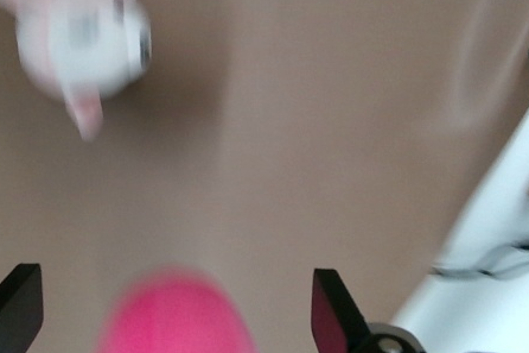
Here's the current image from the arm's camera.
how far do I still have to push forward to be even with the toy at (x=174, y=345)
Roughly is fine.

12 centimetres

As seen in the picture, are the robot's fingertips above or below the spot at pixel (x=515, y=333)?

above

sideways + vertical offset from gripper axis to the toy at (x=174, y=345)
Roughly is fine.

left by 1 centimetre and down by 9 centimetres

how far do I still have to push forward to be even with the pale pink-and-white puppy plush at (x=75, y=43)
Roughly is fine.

24 centimetres

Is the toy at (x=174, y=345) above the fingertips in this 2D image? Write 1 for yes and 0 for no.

0

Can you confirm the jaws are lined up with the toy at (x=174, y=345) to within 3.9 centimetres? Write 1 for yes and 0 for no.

0

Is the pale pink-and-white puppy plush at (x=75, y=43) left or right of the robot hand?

left

